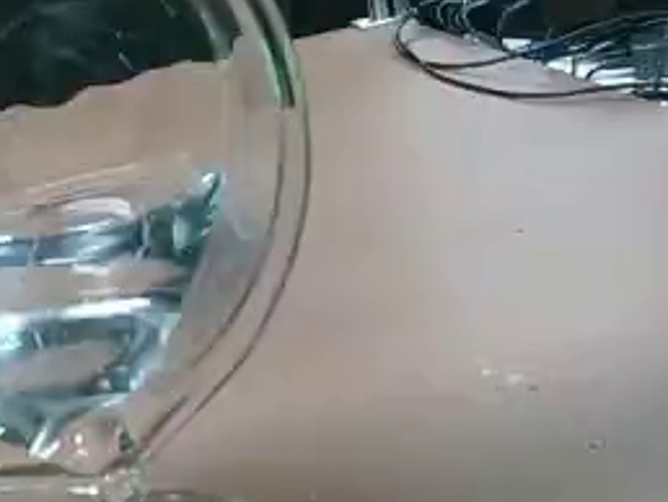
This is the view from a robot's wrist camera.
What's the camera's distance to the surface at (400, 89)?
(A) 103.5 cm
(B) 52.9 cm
(A)

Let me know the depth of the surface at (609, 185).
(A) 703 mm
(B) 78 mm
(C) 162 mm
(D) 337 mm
(A)

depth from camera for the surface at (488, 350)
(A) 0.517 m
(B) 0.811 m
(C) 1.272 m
(A)

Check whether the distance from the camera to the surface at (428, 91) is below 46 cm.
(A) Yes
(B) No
(B)

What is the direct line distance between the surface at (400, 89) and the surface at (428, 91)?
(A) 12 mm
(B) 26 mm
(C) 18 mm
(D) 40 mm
(D)

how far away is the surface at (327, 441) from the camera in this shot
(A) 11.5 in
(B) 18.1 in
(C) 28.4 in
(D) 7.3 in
(B)

